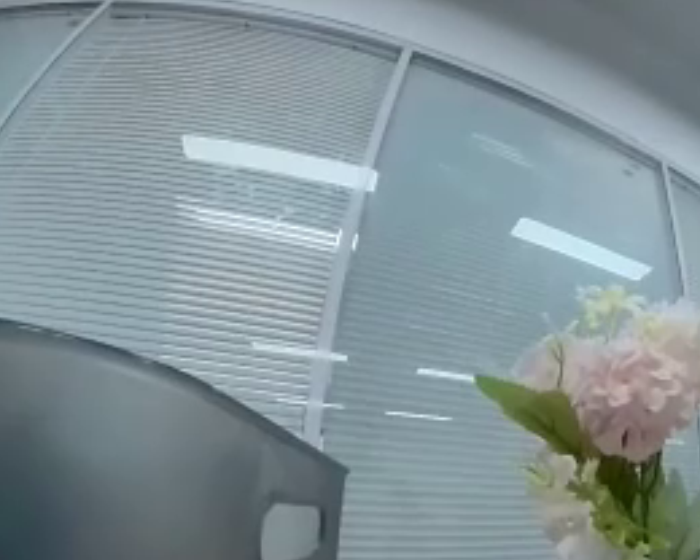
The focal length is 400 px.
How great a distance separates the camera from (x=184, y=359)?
2.874 feet

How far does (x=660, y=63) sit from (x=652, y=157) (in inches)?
41.06

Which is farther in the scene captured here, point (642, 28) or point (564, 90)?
point (642, 28)

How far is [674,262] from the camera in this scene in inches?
44.19

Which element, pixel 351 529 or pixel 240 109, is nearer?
pixel 351 529

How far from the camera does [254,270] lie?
0.980 m

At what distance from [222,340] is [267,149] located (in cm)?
51.5

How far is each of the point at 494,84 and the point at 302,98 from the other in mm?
641

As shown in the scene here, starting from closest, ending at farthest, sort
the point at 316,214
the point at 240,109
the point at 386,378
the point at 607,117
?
1. the point at 386,378
2. the point at 316,214
3. the point at 240,109
4. the point at 607,117

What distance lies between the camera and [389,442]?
0.799 m

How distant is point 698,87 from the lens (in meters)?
1.840

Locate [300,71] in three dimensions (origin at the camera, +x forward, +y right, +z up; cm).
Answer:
(132.9, -18.2, 62.6)

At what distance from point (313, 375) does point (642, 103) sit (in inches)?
73.23

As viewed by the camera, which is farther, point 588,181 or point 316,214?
point 588,181

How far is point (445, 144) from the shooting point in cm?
122.6

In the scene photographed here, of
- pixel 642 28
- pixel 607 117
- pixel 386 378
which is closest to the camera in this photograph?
pixel 386 378

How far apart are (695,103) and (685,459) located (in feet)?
6.772

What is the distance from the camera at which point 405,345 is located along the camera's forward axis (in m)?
0.905

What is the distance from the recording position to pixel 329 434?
2.643 ft

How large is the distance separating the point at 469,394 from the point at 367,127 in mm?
800

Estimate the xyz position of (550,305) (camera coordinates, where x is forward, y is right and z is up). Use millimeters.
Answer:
(984, 507, -49)

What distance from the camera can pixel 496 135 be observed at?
128.1 centimetres

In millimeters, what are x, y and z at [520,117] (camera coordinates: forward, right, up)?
(1350, 531, 590)
